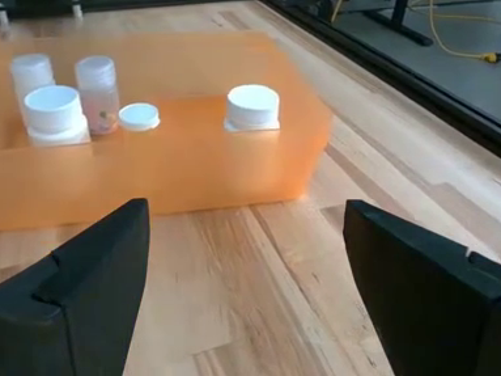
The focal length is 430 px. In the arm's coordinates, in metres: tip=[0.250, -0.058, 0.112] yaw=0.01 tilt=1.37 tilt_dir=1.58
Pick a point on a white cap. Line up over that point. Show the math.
White cap: pixel (140, 114)
Where the gripper would land: below the picture
Error right in the picture: about -0.058 m
Error up in the picture: about 0.162 m
Picture right, in the arm's axes = (cos(yaw), sin(yaw)) = (cos(0.01), sin(0.01)) = (1.000, 0.010)
Picture up, in the arm's axes = (-sin(yaw), cos(yaw)) = (-0.010, 1.000)
Move = error right * picture right + error up * picture up = -0.058 * (1.000, 0.010) + 0.162 * (-0.010, 1.000) = (-0.060, 0.161) m
New position = tip + move = (0.250, -0.058) + (-0.060, 0.161) = (0.190, 0.103) m
Length of the move = sqrt((-0.060)^2 + 0.161^2) = 0.172 m
Already lined up (within 0.02 m)? 0.172 >= 0.02, so no
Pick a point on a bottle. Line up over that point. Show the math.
Bottle: pixel (96, 67)
Where the gripper would land: below the picture
Error right in the picture: about -0.105 m
Error up in the picture: about 0.235 m
Picture right, in the arm's axes = (cos(yaw), sin(yaw)) = (cos(0.01), sin(0.01)) = (1.000, 0.010)
Picture up, in the arm's axes = (-sin(yaw), cos(yaw)) = (-0.010, 1.000)
Move = error right * picture right + error up * picture up = -0.105 * (1.000, 0.010) + 0.235 * (-0.010, 1.000) = (-0.107, 0.234) m
New position = tip + move = (0.250, -0.058) + (-0.107, 0.234) = (0.143, 0.176) m
Length of the move = sqrt((-0.107)^2 + 0.234^2) = 0.257 m
Already lined up (within 0.02 m)? 0.257 >= 0.02, so no
